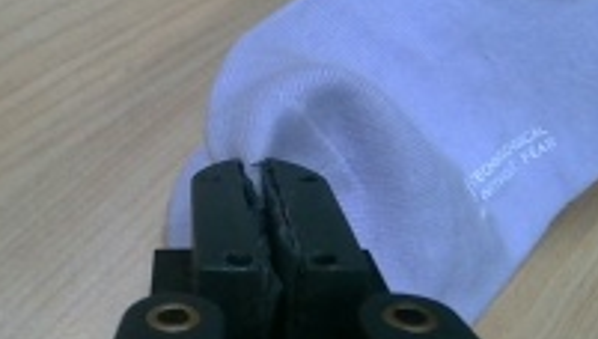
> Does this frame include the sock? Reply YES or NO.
YES.
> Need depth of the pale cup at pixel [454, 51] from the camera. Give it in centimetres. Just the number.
Not in view.
